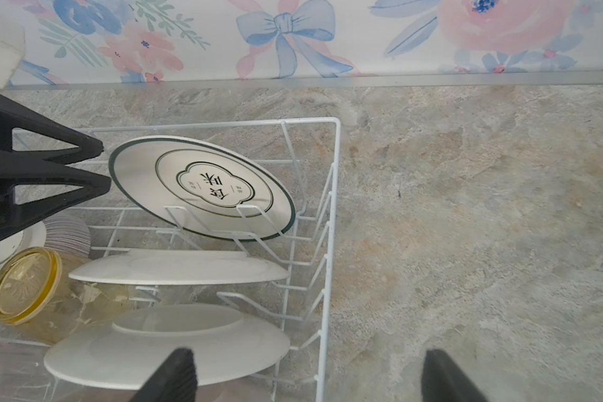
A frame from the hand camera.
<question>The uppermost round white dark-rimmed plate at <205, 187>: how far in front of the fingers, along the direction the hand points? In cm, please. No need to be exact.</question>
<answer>25</answer>
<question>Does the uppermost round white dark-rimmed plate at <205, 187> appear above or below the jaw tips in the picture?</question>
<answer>above</answer>
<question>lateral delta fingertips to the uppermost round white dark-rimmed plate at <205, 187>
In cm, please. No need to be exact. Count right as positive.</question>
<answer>-10</answer>
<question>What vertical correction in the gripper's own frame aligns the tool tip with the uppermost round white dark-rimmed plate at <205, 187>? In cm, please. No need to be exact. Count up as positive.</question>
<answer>-9</answer>
